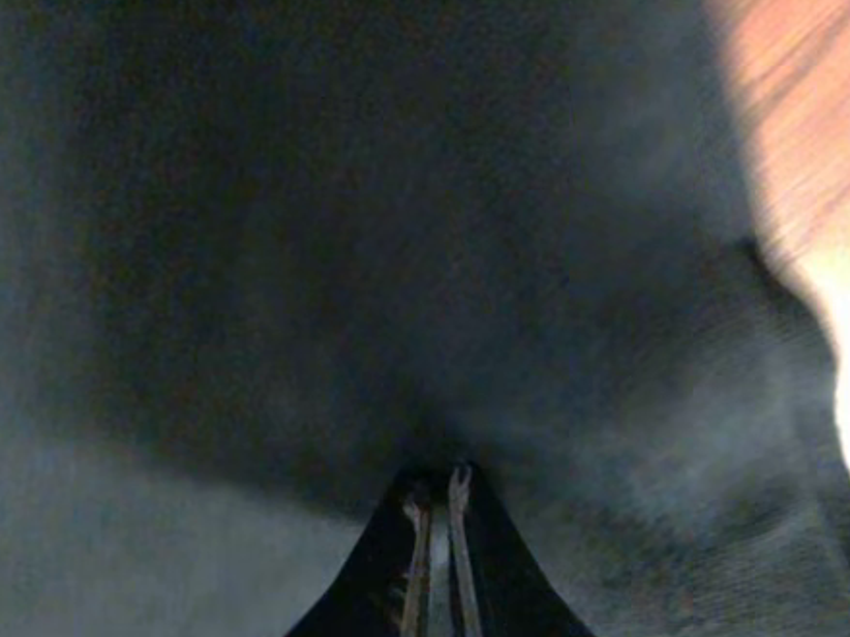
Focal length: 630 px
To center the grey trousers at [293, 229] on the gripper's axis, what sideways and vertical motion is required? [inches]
Move the gripper 0.8 in to the left and 1.7 in up.

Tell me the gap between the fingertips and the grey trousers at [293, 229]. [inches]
About 1.9 in from the grey trousers.

